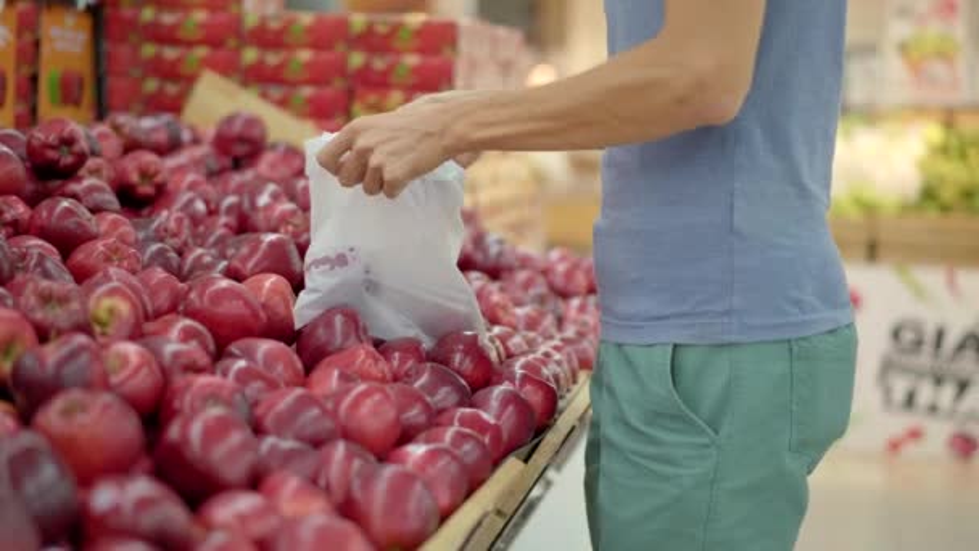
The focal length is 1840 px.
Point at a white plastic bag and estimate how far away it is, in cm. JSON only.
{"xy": [388, 255], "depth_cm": 178.3}
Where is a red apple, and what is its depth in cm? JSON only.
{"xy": [92, 432], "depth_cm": 144.2}
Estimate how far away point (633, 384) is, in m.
1.63
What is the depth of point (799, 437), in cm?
163.1
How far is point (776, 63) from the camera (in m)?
1.59
